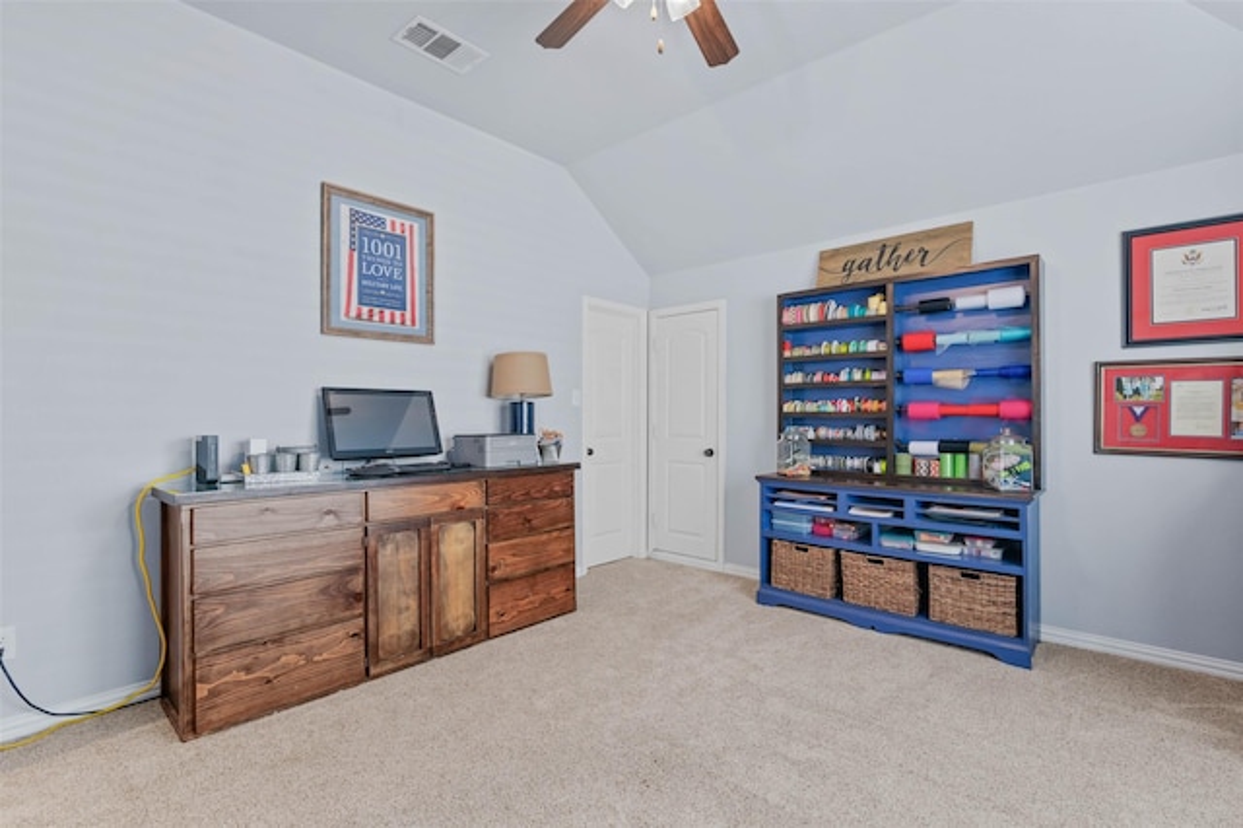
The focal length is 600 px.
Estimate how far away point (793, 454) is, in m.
3.959
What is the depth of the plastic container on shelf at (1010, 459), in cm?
302.1
